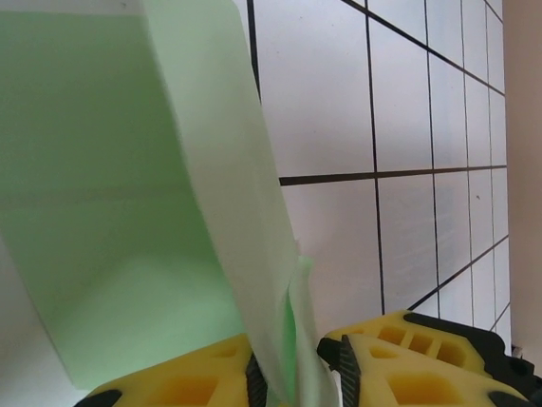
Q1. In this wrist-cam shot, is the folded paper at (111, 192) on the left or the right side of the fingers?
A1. left

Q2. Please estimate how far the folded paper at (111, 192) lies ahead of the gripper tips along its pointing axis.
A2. about 1.3 inches

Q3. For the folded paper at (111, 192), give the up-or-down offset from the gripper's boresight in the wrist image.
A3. 1.1 inches up

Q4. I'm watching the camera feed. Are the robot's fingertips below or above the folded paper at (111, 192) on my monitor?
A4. below

